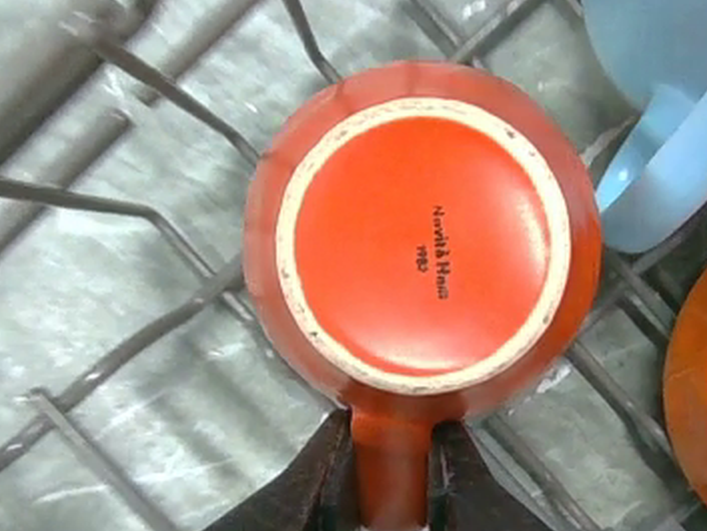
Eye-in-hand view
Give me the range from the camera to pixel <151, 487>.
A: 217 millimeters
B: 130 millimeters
A: 217 millimeters
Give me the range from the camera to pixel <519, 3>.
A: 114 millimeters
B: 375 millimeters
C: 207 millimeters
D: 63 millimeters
C: 207 millimeters
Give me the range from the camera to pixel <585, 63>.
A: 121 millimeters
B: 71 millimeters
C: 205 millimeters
C: 205 millimeters
